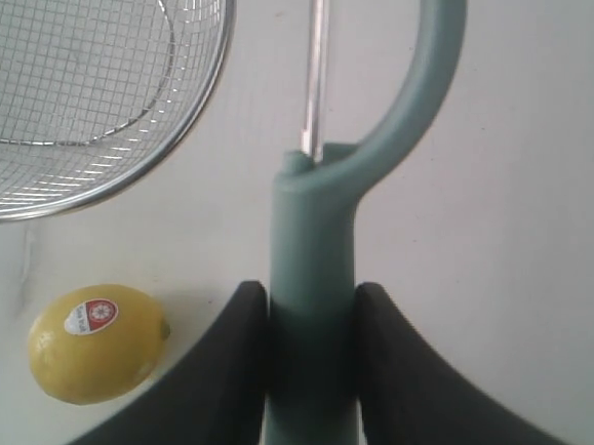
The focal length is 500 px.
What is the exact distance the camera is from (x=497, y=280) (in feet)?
0.872

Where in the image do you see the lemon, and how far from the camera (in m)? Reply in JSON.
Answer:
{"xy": [97, 342], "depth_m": 0.231}

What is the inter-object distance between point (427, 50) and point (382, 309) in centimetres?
5.4

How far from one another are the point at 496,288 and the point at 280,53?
0.171 m

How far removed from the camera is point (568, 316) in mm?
262

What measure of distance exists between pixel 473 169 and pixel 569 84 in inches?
2.57

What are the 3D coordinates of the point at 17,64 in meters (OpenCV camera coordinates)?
(-0.158, -0.090, 0.289)

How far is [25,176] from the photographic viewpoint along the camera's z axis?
0.289 m

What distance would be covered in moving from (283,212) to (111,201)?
0.673 feet

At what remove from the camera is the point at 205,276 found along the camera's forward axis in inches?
11.08

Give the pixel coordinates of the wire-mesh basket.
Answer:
(132, 99)

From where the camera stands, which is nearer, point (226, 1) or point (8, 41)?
point (226, 1)

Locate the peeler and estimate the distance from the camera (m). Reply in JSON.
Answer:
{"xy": [312, 248], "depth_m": 0.107}

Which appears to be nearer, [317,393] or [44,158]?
[317,393]

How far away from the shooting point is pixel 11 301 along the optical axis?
0.290 meters

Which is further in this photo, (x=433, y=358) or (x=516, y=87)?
(x=516, y=87)

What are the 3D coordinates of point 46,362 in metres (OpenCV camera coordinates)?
(-0.110, 0.061, 0.229)

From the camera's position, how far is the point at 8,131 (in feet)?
0.952

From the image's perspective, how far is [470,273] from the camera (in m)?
0.267

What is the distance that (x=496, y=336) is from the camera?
0.871 feet
